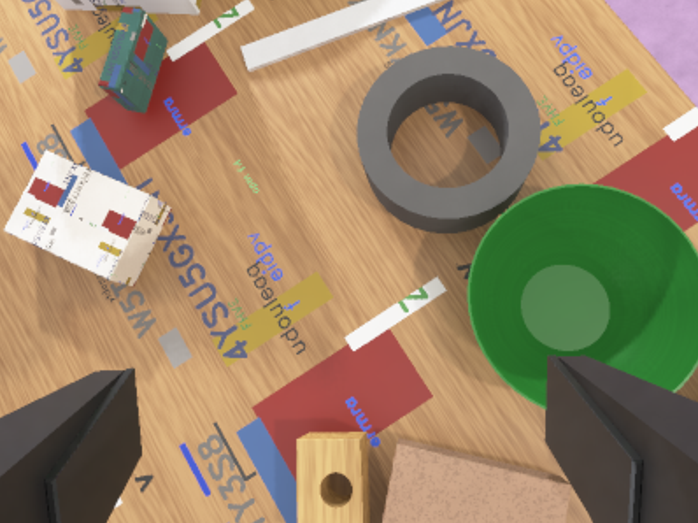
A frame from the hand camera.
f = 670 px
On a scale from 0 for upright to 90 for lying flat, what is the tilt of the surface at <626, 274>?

around 42 deg

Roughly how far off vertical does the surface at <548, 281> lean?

around 90 deg

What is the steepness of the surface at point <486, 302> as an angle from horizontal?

around 58 deg

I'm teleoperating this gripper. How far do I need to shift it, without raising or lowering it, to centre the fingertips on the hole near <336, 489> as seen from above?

around 7.6 centimetres

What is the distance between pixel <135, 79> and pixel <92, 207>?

around 9.9 centimetres

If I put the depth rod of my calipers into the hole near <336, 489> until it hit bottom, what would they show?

around 3.7 centimetres

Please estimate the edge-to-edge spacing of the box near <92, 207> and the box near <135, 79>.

around 5.5 centimetres

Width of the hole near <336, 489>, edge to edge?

around 1.9 centimetres

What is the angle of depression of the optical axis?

around 79 deg

